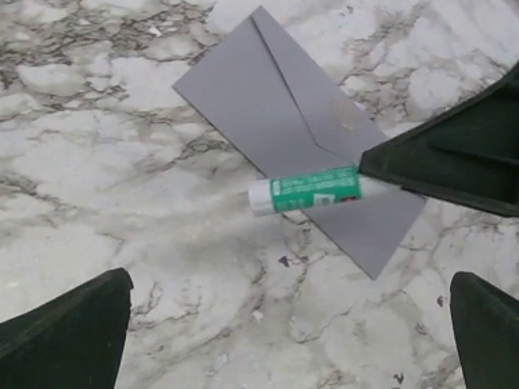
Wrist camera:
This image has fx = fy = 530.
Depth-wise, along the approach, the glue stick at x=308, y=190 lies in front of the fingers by 0.110 m.
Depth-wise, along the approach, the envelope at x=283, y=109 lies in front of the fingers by 0.262 m.
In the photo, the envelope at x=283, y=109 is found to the left of the gripper.
